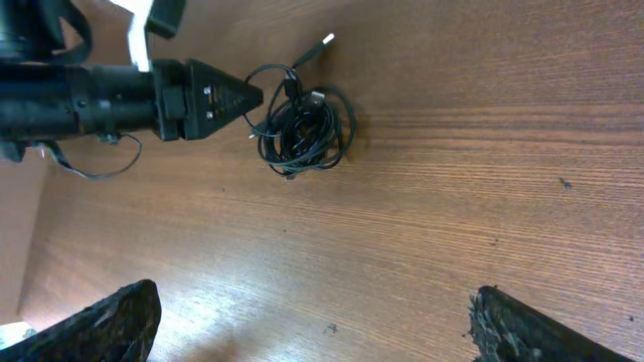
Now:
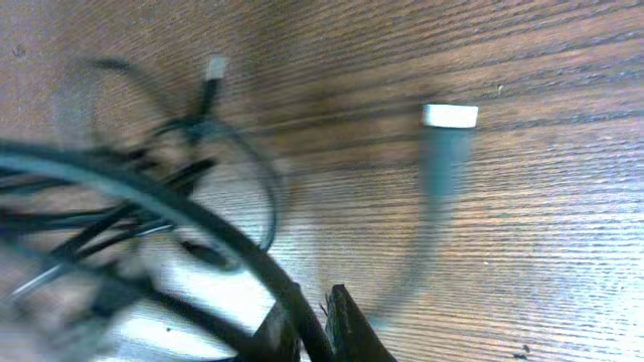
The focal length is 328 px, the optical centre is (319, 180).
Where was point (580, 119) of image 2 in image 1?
[534, 140]
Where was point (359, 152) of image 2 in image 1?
[440, 141]
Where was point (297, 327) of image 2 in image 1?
on the gripper
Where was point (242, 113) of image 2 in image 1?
[386, 115]
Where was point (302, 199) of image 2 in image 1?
[404, 159]
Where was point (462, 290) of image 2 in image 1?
[473, 210]
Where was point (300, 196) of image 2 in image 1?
[403, 158]
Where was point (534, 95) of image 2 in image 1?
[519, 128]
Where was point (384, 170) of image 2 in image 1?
[450, 150]
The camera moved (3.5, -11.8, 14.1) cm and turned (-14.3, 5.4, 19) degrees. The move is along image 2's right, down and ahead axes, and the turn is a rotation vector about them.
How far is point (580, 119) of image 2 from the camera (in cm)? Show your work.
Match in image 1: (534, 140)
Lens distortion: small
Without the rotation = (534, 140) rotated by (14.3, -5.4, -19) degrees = (471, -9)
Parallax in y = -9 − 119 = -128 px
Pixels from centre = -9 − 180 = -189 px
Depth = (focal length × move down − pixels from centre × move ahead) / parallax = (328 × (-11.8) − (-189) × 14.1) / (-128) = (-3870.4 − (-2664.9)) / (-128) = -1205.5 / (-128) = 9.4 cm
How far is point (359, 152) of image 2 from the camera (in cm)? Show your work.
Match in image 1: (440, 141)
Lens distortion: small
Without the rotation = (440, 141) rotated by (14.3, -5.4, -19) degrees = (380, 22)
Parallax in y = 22 − 152 = -130 px
Pixels from centre = 22 − 180 = -158 px
Depth = (focal length × move down − pixels from centre × move ahead) / parallax = (328 × (-11.8) − (-158) × 14.1) / (-130) = (-3870.4 − (-2227.8)) / (-130) = -1642.6 / (-130) = 12.6 cm
